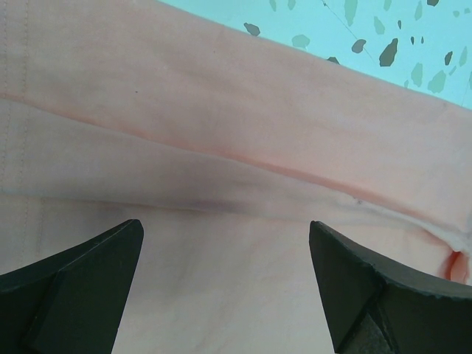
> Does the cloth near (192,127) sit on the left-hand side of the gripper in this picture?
Yes
